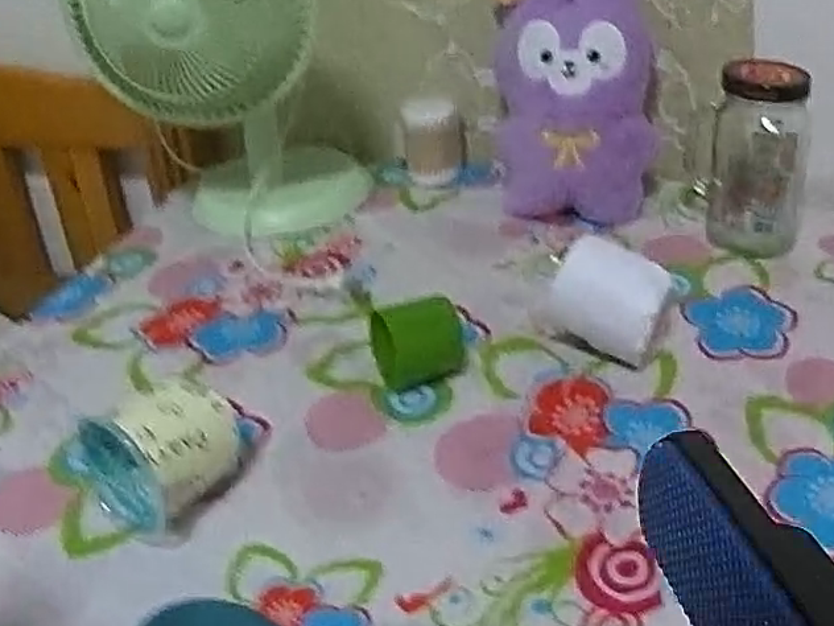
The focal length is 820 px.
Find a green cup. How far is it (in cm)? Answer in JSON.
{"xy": [421, 347], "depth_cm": 47.9}
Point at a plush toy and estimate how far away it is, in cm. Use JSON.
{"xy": [574, 61], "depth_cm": 62.8}
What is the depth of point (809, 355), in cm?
44.8
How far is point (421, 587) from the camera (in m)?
0.355
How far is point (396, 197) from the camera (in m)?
0.756
